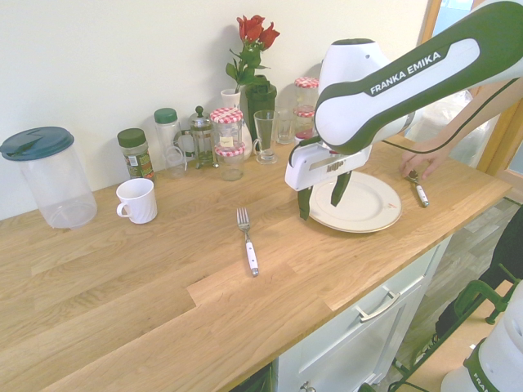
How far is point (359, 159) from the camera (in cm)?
65.8
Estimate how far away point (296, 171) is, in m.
0.57
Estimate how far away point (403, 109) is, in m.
0.36
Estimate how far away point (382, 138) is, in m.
0.45
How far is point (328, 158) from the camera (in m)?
0.60
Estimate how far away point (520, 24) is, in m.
0.28
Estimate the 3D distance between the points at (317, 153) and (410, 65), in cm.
24.8
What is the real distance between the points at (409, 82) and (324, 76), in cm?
19.6
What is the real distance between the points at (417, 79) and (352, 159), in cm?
30.6
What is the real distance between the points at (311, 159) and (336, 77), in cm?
14.3
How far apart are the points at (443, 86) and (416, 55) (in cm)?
4.4
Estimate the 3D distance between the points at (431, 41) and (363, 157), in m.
0.34
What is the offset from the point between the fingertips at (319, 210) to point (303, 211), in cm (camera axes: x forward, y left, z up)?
-3.5, 4.1, 0.0
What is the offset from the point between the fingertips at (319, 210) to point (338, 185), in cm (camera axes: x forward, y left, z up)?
-1.7, -3.8, 5.4
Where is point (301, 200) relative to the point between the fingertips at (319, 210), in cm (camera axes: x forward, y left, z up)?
-4.7, 4.8, 2.2
